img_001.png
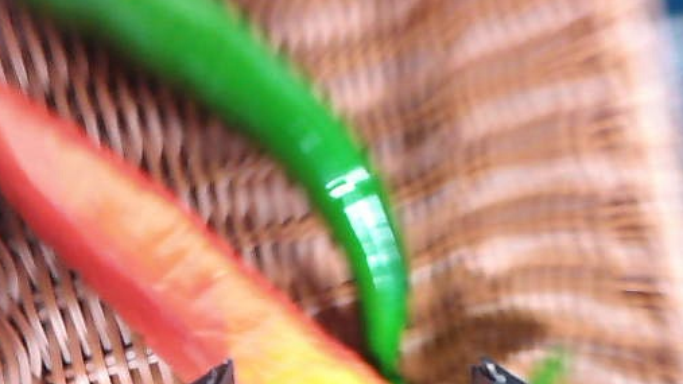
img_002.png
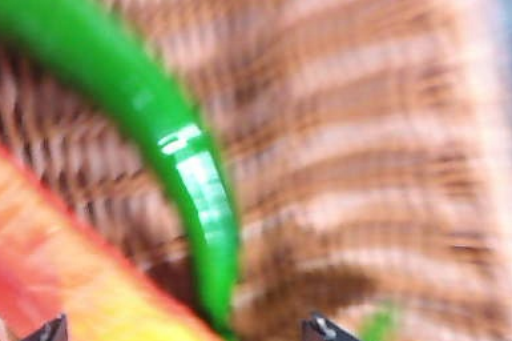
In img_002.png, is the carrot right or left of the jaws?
left
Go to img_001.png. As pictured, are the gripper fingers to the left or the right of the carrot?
right
